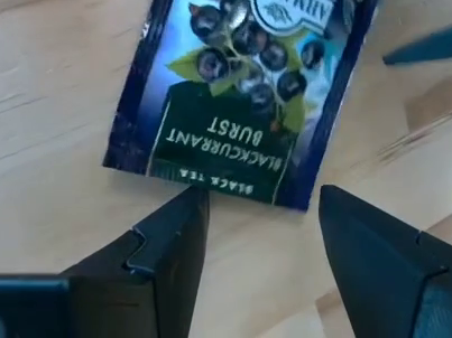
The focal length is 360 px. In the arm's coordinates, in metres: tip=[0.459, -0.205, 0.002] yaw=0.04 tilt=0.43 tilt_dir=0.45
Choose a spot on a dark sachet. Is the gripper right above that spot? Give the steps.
Dark sachet: at (177, 140)
Where the gripper would land: (269, 202)
Error right in the picture: about -0.027 m
Error up in the picture: about 0.021 m
Picture right, in the arm's axes = (cos(yaw), sin(yaw)) = (cos(0.04), sin(0.04)) = (0.999, 0.040)
Picture up, in the arm's axes = (-sin(yaw), cos(yaw)) = (-0.040, 0.999)
Move = error right * picture right + error up * picture up = -0.027 * (0.999, 0.040) + 0.021 * (-0.040, 0.999) = (-0.028, 0.020) m
New position = tip + move = (0.459, -0.205) + (-0.028, 0.020) = (0.431, -0.185) m
Distance to move = sqrt((-0.028)^2 + 0.020^2) = 0.034 m
Lined up (within 0.02 m)? 0.034 >= 0.02, so no
